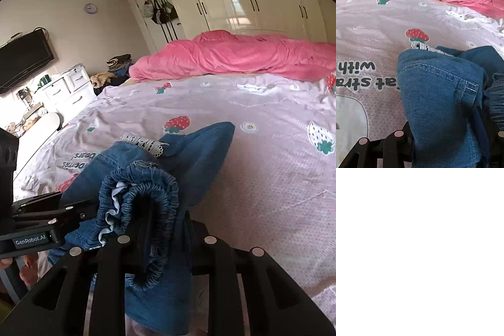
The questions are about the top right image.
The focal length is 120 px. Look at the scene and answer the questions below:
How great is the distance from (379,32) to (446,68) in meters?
0.214

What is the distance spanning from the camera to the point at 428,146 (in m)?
0.076

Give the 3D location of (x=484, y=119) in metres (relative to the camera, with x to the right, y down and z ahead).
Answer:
(0.050, 0.029, 0.086)

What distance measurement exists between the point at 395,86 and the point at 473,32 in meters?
0.333

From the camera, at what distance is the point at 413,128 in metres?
0.084

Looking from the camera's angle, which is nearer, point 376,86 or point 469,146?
point 469,146

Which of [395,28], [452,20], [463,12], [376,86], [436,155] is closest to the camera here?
[436,155]

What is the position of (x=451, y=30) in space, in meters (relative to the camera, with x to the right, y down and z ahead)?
(0.090, -0.162, 0.340)

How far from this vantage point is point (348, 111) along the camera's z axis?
15.5cm

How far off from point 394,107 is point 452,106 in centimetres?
9.6

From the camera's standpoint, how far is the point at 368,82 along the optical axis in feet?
0.612

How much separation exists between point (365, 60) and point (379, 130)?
0.123m

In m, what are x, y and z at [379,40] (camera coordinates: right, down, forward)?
(-0.091, -0.091, 0.247)

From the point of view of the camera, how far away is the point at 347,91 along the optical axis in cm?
17.1

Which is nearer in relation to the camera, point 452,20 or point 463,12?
point 452,20

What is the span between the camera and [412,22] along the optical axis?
0.321 metres

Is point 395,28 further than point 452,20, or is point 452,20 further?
point 452,20

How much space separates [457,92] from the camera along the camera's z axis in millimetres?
111

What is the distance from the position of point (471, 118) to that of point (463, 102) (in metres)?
0.017

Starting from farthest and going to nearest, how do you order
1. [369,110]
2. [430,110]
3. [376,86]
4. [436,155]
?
[376,86] > [369,110] > [430,110] > [436,155]

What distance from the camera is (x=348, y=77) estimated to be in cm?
18.4

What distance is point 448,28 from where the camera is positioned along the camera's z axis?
34.5 cm

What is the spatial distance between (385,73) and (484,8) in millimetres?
709
